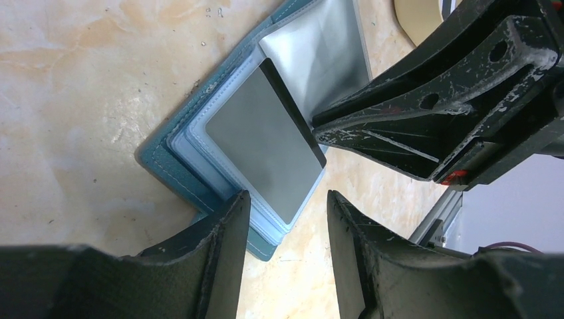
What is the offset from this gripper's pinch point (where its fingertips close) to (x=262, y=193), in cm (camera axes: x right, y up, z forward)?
(-1.4, 0.1, 1.1)

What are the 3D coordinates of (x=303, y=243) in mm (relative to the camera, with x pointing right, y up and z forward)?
(12, -62, 212)

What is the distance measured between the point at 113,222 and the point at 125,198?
1.0 cm

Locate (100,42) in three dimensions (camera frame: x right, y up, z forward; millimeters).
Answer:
(-68, 43, 103)

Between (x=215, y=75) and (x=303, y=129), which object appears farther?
(x=303, y=129)

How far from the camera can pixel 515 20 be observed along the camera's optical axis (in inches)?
4.17

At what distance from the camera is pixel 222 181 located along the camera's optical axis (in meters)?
0.140

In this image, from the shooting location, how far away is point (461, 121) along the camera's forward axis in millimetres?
143

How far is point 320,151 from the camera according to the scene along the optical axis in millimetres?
198

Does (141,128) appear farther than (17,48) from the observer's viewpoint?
Yes

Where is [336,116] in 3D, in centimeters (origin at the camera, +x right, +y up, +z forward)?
(3.2, 2.8, 18.7)

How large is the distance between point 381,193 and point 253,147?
0.676 ft

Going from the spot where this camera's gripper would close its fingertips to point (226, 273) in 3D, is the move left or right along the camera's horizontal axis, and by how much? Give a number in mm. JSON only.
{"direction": "left", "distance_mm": 20}

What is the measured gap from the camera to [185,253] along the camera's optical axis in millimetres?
69

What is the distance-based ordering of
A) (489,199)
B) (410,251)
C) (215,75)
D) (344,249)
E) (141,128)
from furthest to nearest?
(489,199), (215,75), (141,128), (344,249), (410,251)

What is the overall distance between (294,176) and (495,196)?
65.9 centimetres

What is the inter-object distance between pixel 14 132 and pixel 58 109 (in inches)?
0.53

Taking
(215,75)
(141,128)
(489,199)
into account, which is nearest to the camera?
(141,128)

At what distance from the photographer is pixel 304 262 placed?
0.214m

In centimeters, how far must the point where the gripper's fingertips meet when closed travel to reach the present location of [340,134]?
5.6

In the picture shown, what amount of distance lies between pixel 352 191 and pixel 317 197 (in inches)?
2.19

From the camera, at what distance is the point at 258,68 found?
5.85 inches

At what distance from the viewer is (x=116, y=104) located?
0.109 meters

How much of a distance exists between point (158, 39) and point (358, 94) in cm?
11.3

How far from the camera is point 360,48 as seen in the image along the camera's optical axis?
0.743 ft

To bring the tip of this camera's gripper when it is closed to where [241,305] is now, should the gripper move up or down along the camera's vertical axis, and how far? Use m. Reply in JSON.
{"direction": "down", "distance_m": 0.068}

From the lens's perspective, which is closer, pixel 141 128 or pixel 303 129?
pixel 141 128
